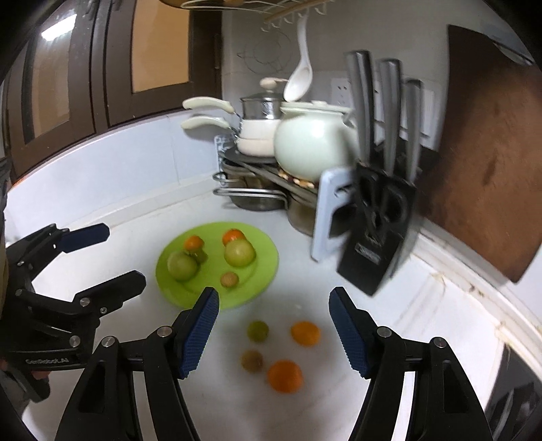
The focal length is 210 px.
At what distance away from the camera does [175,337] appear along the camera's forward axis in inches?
2.83

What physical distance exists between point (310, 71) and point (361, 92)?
0.800ft

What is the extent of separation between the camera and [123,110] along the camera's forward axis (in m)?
0.39

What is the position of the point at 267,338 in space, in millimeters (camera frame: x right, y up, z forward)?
(-10, -141, 256)

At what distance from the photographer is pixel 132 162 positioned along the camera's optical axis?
1.428 feet

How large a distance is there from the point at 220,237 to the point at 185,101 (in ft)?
1.11

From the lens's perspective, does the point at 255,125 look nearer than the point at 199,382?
No

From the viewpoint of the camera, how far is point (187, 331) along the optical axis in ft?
0.25

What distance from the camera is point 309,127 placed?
27.5 centimetres

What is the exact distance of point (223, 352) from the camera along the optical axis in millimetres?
236

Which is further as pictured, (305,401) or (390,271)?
(390,271)

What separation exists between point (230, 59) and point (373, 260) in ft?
2.02

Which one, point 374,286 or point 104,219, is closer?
point 374,286

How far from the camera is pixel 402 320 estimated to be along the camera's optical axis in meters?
0.26

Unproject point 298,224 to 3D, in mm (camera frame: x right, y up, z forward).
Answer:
(51, 18, 435)

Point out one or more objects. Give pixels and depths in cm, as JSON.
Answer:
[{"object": "green plate", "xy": [261, 268], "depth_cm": 34.3}, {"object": "small green fruit", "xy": [257, 331], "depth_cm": 24.2}, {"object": "white counter", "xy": [136, 210], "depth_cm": 49.0}, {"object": "bigger orange", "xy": [285, 376], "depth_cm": 18.4}]

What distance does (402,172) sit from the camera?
0.624 feet

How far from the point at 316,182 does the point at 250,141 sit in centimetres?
19.6
